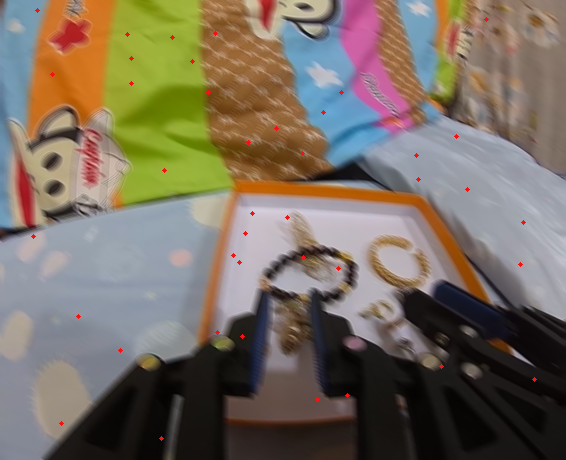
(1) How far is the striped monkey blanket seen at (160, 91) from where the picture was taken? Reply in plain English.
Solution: Roughly 26.4cm.
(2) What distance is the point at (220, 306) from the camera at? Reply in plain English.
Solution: Depth: 16.1cm.
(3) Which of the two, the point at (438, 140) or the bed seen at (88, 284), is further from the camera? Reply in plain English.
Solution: Farther: the point at (438, 140)
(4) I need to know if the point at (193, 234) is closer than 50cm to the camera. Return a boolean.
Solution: true
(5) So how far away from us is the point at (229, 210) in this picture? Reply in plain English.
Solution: Around 20.8cm.
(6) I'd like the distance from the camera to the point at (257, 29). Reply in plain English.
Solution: Somewhere near 31.3cm.
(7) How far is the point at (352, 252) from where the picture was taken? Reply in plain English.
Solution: Maybe 21.7cm.
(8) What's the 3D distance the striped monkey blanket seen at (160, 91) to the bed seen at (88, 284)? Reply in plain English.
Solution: About 25.3cm apart.
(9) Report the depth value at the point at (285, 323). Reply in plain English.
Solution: Somewhere near 15.0cm.
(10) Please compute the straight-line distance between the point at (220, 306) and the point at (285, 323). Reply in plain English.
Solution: It comes to 4.6cm.
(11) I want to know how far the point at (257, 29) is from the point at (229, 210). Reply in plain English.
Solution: It's about 33.7cm.
